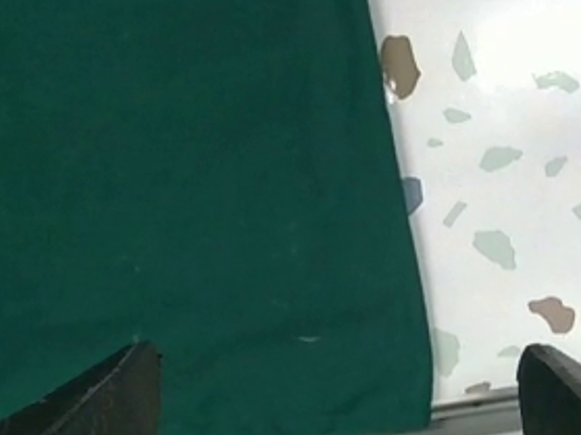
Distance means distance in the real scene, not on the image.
The Euclidean distance from point (459, 223) to point (436, 392) measures 7.3 centimetres.
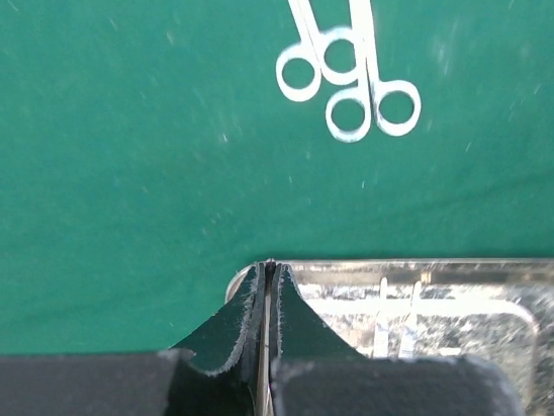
The Euclidean distance from point (541, 380) to point (189, 90) measures 30.4 centimetres.
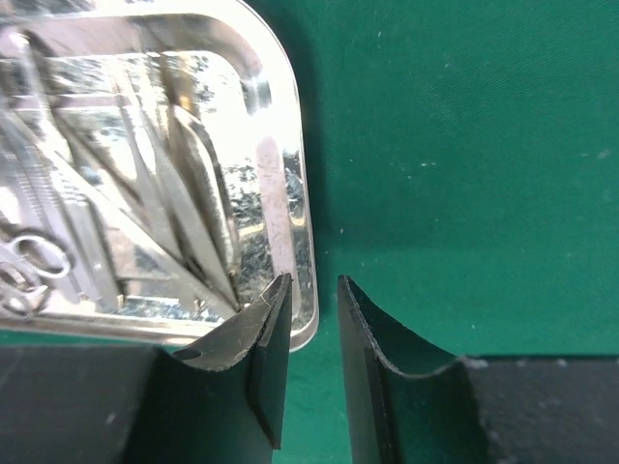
The Euclidean distance from point (359, 281) to point (429, 155) measures 6.5 centimetres.
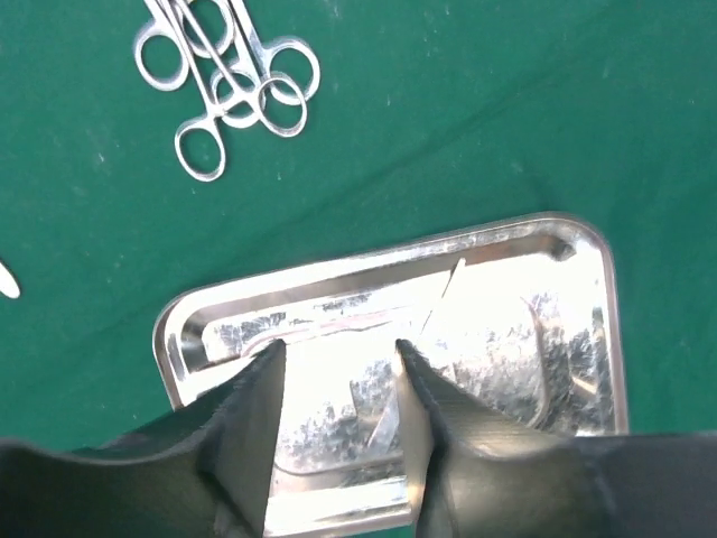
The Euclidean distance from point (90, 351) to point (593, 430) measures 29.3 centimetres.
